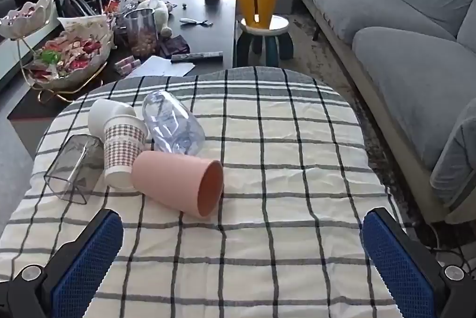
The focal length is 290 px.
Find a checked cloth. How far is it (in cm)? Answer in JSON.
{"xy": [260, 306], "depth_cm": 26.8}
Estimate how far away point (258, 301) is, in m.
0.27
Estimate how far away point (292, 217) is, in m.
0.35
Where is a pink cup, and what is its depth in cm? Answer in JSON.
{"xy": [187, 183], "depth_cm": 32.0}
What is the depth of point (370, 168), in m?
0.41
